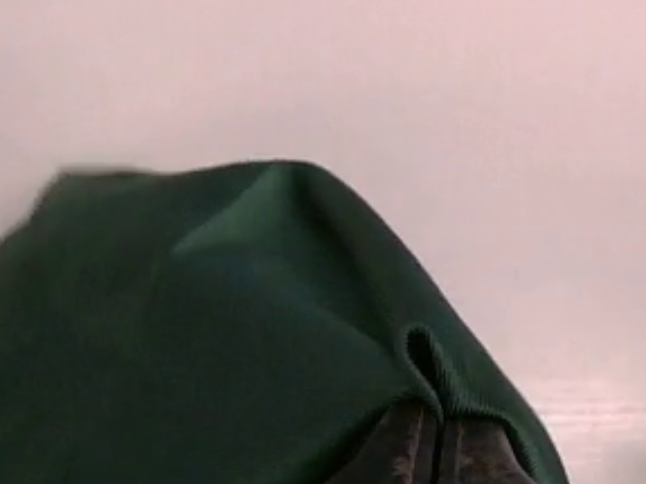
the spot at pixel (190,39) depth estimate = 44.6 cm
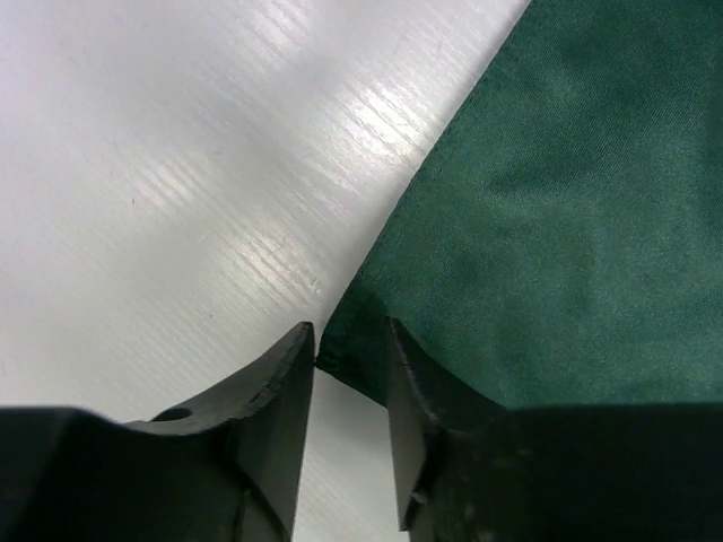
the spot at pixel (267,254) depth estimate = 15.9 cm
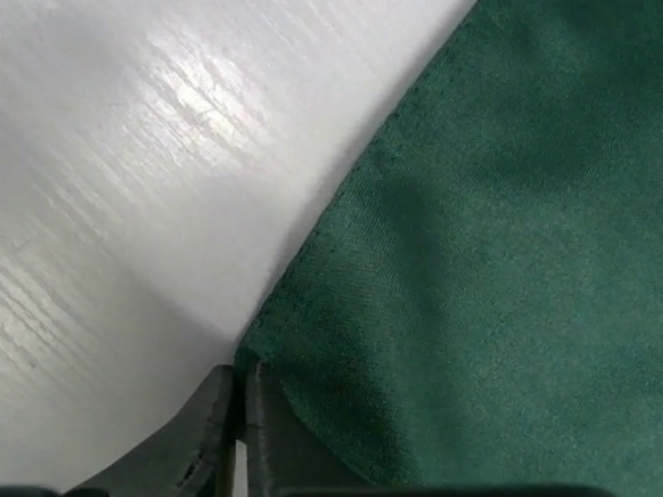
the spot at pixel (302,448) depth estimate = 9.1 cm
